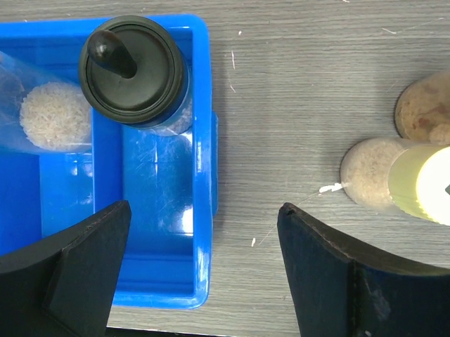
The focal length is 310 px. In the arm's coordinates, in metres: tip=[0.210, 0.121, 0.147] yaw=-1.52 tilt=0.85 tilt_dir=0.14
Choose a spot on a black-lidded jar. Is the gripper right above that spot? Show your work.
Black-lidded jar: at (135, 77)
Spot straight below the gripper: (211, 196)
Offset right in the picture ≈ -0.038 m
Offset up in the picture ≈ 0.070 m
Picture right, in the arm's axes = (cos(yaw), sin(yaw)) = (cos(-1.52), sin(-1.52)) = (0.051, -0.999)
Picture up, in the arm's axes = (-sin(yaw), cos(yaw)) = (0.999, 0.051)
Move = offset right × picture right + offset up × picture up = -0.038 × (0.051, -0.999) + 0.070 × (0.999, 0.051) = (0.068, 0.042) m
Goal = tip + move = (0.210, 0.121) + (0.068, 0.042) = (0.278, 0.163) m
Distance to move = √(0.068² + 0.042²) = 0.080 m
Lined up (within 0.02 m)? 0.080 ≥ 0.02, so no
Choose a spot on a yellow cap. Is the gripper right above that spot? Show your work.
Yellow cap: at (446, 178)
Spot straight below the gripper: (211, 196)
Offset right in the picture ≈ 0.135 m
Offset up in the picture ≈ 0.013 m
Picture right, in the arm's axes = (cos(yaw), sin(yaw)) = (cos(-1.52), sin(-1.52)) = (0.051, -0.999)
Picture up, in the arm's axes = (-sin(yaw), cos(yaw)) = (0.999, 0.051)
Move = offset right × picture right + offset up × picture up = 0.135 × (0.051, -0.999) + 0.013 × (0.999, 0.051) = (0.020, -0.134) m
Goal = tip + move = (0.210, 0.121) + (0.020, -0.134) = (0.230, -0.013) m
Distance to move = √(0.020² + (-0.134)²) = 0.135 m
Lined up (within 0.02 m)? 0.135 ≥ 0.02, so no
